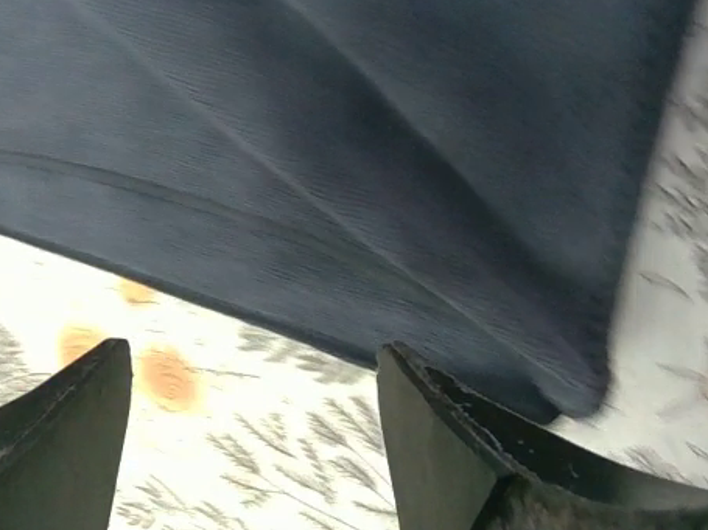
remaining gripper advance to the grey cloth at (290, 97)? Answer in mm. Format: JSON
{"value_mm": 71}
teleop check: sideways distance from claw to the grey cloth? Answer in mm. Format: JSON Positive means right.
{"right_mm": 10}
